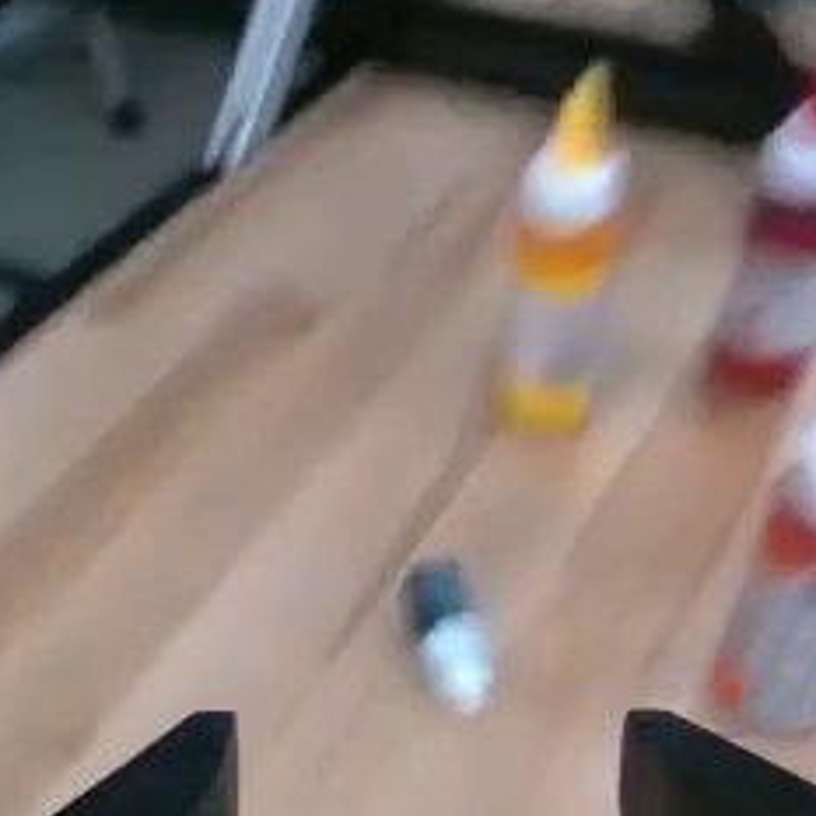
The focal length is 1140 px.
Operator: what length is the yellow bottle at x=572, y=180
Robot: 11.3 cm
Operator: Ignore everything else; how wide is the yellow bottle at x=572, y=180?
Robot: 3.2 cm
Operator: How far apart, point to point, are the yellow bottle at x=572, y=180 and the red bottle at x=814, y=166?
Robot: 7.9 cm
